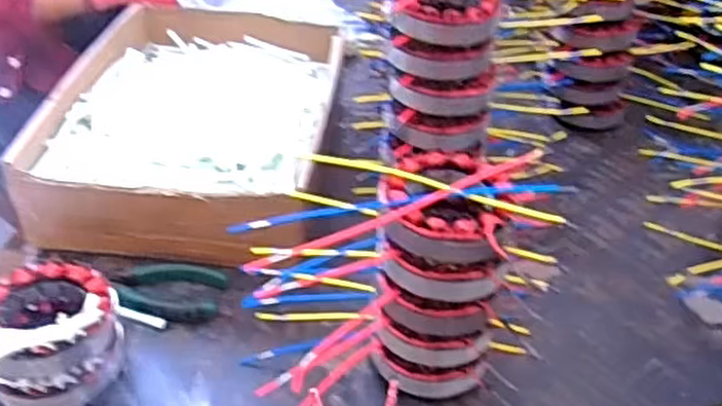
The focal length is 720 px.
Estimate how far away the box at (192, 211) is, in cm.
71.4
